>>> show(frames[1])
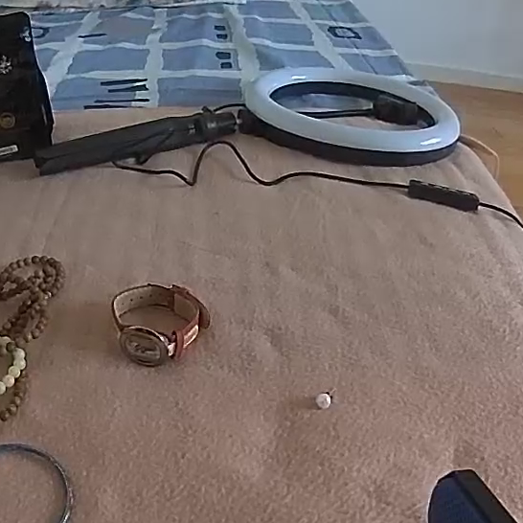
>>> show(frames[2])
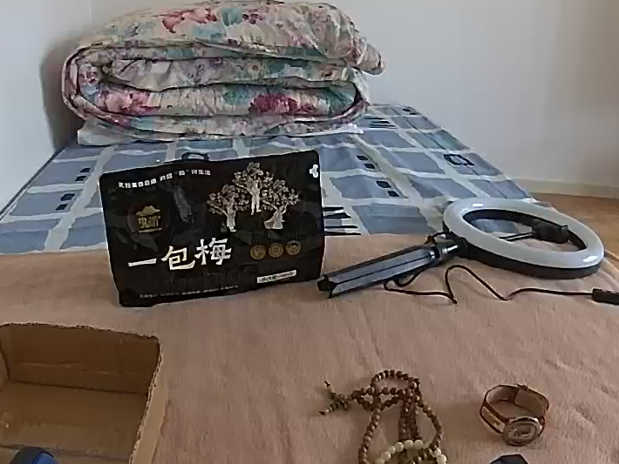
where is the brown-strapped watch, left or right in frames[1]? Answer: left
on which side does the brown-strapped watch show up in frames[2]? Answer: right
